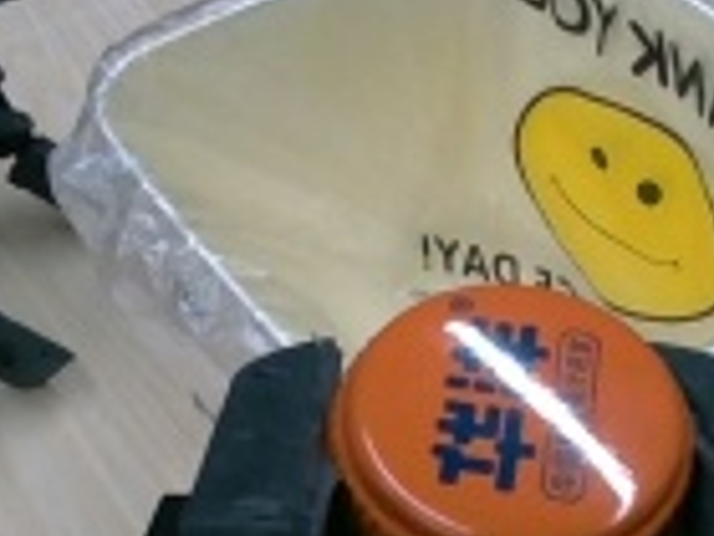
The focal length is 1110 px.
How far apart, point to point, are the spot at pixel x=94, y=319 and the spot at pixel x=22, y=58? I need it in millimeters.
around 168 mm
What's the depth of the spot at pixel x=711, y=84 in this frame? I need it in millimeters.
around 307 mm
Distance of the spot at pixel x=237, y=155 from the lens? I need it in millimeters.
around 325 mm
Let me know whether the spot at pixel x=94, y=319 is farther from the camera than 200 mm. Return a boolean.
true
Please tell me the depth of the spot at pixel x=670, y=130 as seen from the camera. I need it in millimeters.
around 326 mm
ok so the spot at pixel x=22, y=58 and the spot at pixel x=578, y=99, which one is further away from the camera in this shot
the spot at pixel x=22, y=58
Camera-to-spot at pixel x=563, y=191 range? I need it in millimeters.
around 373 mm
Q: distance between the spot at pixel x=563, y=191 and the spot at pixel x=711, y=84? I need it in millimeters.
around 76 mm
